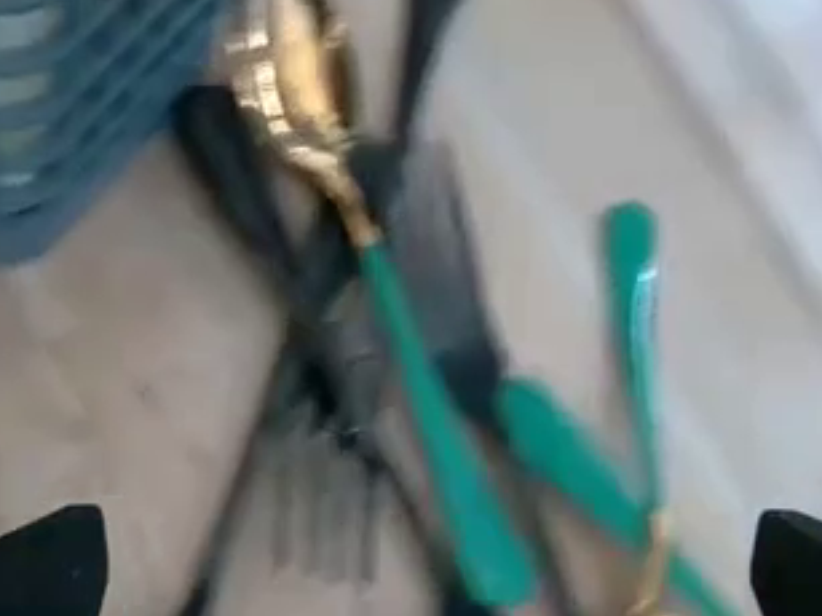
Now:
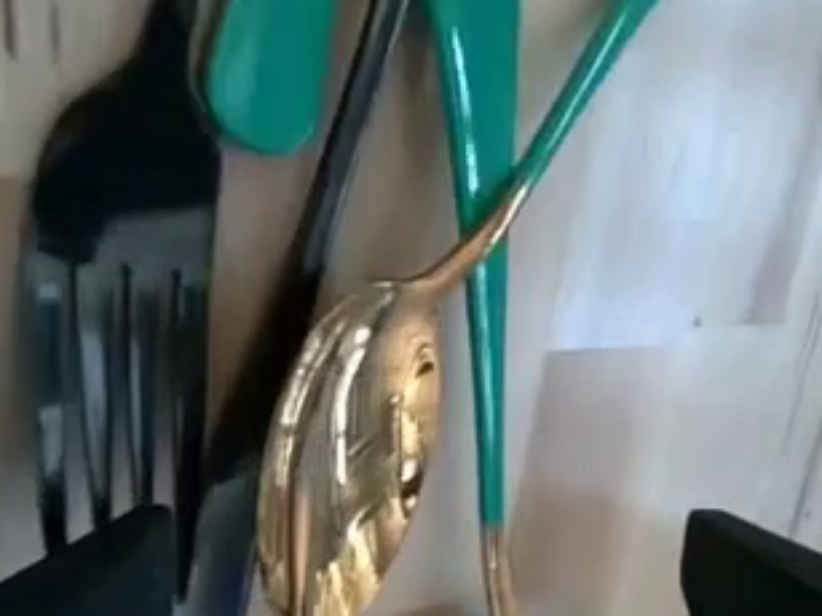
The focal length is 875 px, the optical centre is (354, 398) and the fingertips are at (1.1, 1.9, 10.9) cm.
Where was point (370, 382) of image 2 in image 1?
out of view
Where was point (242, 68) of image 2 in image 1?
[484, 571]
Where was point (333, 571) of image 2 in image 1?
out of view
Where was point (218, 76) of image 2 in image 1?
[479, 584]
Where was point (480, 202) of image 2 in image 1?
[635, 528]
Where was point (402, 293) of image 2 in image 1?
out of view
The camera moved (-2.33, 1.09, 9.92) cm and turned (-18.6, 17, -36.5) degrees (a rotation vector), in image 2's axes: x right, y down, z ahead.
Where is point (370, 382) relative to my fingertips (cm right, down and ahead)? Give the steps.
Same point in image 1: out of view, so can't triangulate
Estimated depth ≈ 11.6 cm
Right of the camera = (x − centre x) × depth / focal length = (370 − 354) × 11.6 / 875 = 0.2 cm
Down from the camera = (y − centre y) × depth / focal length = (382 − 398) × 11.6 / 875 = -0.2 cm
Offset = (right, down, depth) − fingertips = (0.2, -0.2, 11.6) − (1.1, 1.9, 10.9) = (-0.9, -2.1, 0.7) cm
Between the fingers? maybe
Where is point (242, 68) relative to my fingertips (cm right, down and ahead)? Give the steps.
Same point in image 1: (484, 571)
Lens distortion: small
Corrected for the turn = (484, 571) rotated by (18.6, -17, 36.5) degrees = (198, 263)
Parallax in y = 263 − 68 = 195 px
Pixels from centre = 263 − 398 = -135 px
Depth = (focal length × move down − pixels from centre × move ahead) / parallax = (875 × 1.09 − (-135) × 9.92) / 195 = (953.75 − (-1339.2)) / 195 = 2292.95 / 195 = 11.8 cm
Right of the camera = (x − centre x) × depth / focal length = (242 − 354) × 11.8 / 875 = -1.5 cm
Down from the camera = (y − centre y) × depth / focal length = (68 − 398) × 11.8 / 875 = -4.5 cm
Offset = (right, down, depth) − fingertips = (-1.5, -4.5, 11.8) − (1.1, 1.9, 10.9) = (-2.6, -6.4, 0.9) cm
Between the fingers? no
